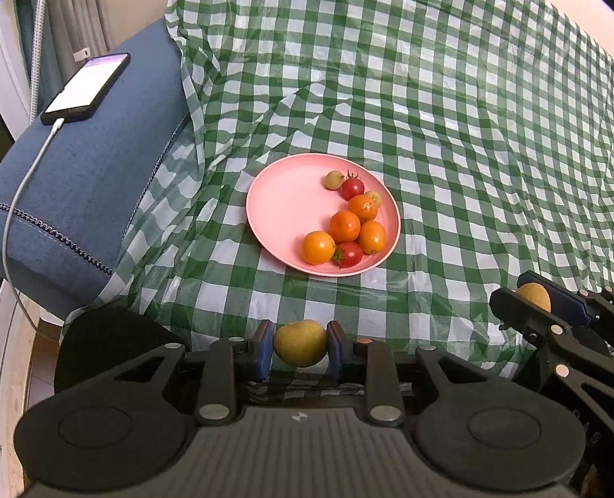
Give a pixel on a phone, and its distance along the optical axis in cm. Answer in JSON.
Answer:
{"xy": [87, 88], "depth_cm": 23.6}

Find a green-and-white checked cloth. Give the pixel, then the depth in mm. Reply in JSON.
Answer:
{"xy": [446, 124], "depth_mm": 545}

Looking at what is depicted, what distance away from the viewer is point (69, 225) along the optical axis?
197 mm

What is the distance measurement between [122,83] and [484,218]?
1.908 feet

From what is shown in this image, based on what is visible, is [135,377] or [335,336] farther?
[335,336]

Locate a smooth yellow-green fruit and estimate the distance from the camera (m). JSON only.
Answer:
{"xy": [300, 342], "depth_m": 0.125}

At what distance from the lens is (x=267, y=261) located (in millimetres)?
338

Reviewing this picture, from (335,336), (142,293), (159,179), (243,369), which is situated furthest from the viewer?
(159,179)

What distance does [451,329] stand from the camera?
314 millimetres

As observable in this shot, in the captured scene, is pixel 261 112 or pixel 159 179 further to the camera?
pixel 261 112

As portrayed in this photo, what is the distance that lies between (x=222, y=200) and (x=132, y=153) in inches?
5.36

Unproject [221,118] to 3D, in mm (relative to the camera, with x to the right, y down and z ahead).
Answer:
(-148, -228, 457)

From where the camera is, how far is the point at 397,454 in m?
0.044

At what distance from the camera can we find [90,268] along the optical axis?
0.219 meters

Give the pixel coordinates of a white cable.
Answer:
(23, 183)

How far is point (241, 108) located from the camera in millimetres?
480

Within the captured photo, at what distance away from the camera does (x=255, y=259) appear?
13.31 inches

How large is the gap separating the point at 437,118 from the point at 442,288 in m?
0.414

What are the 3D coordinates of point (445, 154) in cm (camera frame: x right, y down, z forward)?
(26.8, -18.4, 49.8)

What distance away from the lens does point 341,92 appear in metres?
0.549

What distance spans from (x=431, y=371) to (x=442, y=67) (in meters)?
0.713

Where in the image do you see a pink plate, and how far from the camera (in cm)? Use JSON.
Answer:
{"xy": [278, 207], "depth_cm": 37.6}

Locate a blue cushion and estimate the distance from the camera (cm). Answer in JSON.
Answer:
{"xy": [86, 183], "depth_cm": 21.9}
